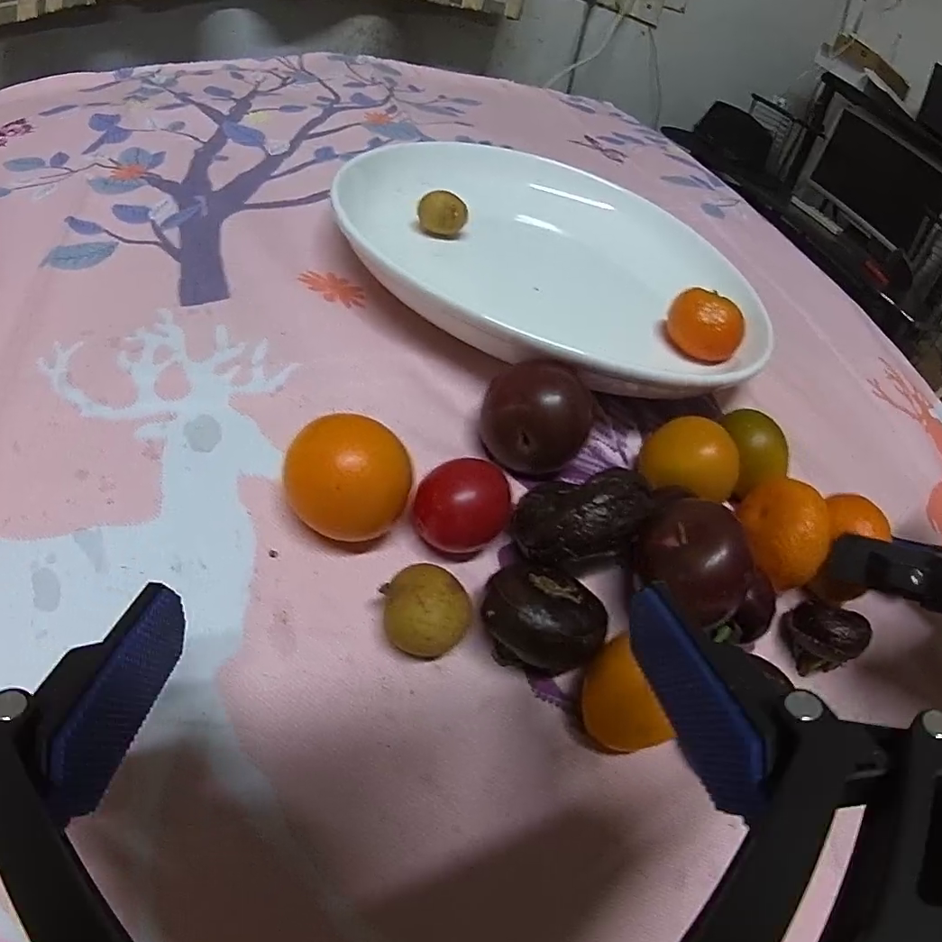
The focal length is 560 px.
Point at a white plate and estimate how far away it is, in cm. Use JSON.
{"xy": [565, 264], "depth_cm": 30.8}
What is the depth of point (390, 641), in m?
0.150
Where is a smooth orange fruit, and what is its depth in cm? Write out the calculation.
Position in the image: (345, 467)
Endpoints: (288, 447), (404, 505)
Span in the image = √((404 - 288)² + (505 - 447)²) = 130 px
Real span ≈ 3.7 cm
Distance = focal length × real span / span in the image = 560 × 3.7 / 130 = 15.9 cm
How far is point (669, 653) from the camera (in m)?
0.088
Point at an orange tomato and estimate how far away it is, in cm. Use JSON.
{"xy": [706, 321], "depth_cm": 24.3}
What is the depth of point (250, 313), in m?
0.231
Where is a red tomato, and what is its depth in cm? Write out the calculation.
Position in the image: (460, 504)
Endpoints: (412, 505), (511, 505)
Span in the image = 511 - 412 = 99 px
Real span ≈ 3.0 cm
Distance = focal length × real span / span in the image = 560 × 3.0 / 99 = 17.0 cm
